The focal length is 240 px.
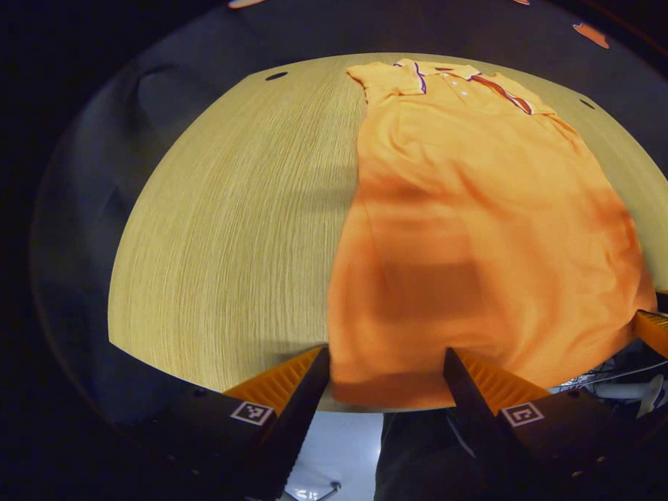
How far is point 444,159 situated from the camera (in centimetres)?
17.6

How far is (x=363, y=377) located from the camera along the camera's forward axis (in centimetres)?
13.1

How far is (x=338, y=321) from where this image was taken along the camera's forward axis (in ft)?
0.485

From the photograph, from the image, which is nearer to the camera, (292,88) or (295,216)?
(295,216)

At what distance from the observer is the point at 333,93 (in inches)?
11.16

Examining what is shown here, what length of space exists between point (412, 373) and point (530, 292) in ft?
0.340

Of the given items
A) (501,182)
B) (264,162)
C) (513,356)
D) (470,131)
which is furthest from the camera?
(264,162)

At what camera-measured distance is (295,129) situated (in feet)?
0.827

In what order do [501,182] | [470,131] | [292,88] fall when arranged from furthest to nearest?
[292,88] → [470,131] → [501,182]

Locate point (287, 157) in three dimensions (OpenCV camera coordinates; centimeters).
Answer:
(-5.3, -10.9, 22.9)

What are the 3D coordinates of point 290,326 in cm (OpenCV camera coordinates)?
(-3.3, 5.9, 15.6)

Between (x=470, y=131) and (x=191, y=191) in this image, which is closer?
(x=470, y=131)

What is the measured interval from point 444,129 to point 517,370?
0.254 metres

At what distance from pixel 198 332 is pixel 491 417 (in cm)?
21.4

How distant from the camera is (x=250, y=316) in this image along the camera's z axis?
0.166 m

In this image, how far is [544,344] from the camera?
10.0 centimetres

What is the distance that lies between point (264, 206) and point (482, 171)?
0.196 meters

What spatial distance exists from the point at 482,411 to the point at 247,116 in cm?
45.2

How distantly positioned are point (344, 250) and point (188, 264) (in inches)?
6.24

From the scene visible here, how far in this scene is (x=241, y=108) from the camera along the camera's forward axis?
333 millimetres

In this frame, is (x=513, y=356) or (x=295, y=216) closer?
(x=513, y=356)

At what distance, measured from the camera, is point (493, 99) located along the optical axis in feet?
0.698

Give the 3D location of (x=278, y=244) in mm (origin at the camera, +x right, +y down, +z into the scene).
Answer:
(-45, -5, 185)
